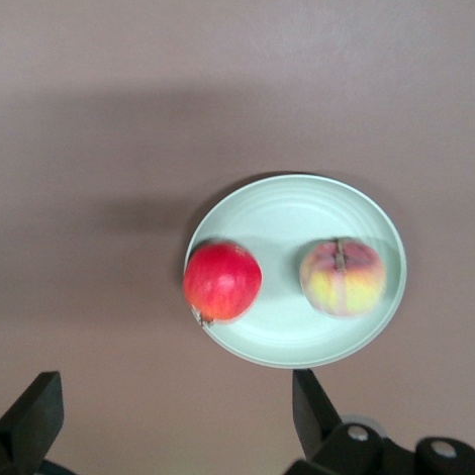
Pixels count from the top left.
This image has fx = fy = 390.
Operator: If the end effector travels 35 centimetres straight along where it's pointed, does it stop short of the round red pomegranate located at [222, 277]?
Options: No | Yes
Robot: No
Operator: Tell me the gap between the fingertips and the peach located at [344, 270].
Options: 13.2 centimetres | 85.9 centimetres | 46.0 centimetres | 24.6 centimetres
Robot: 24.6 centimetres
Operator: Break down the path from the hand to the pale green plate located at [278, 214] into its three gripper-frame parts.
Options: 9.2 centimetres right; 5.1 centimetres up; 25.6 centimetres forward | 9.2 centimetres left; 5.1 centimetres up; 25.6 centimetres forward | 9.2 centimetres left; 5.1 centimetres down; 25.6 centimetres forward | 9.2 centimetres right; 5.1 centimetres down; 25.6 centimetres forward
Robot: 9.2 centimetres right; 5.1 centimetres up; 25.6 centimetres forward
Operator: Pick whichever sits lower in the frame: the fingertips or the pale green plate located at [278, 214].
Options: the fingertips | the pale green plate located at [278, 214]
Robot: the fingertips
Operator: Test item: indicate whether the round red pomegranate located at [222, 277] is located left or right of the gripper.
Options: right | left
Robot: right
